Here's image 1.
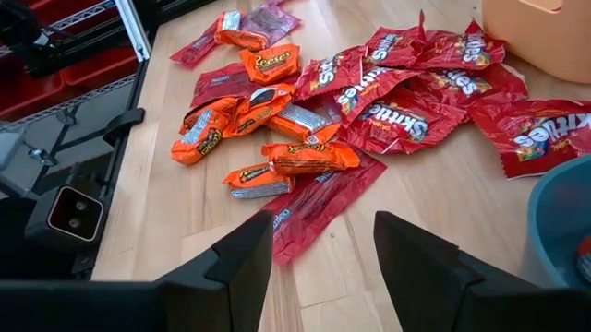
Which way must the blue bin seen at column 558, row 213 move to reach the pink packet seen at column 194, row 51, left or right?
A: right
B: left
B
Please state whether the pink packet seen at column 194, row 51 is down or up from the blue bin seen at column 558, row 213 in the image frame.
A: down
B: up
B
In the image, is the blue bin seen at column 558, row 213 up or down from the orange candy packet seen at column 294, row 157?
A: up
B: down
B
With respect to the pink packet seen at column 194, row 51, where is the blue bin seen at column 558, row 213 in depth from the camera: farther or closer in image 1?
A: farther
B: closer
B
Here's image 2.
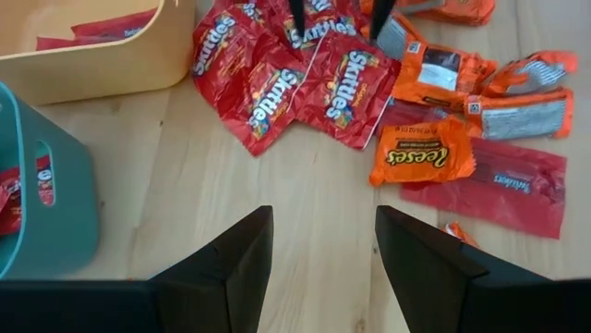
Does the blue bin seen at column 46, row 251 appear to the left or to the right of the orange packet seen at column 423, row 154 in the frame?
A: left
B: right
A
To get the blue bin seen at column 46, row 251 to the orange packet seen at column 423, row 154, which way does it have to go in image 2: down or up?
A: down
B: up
B
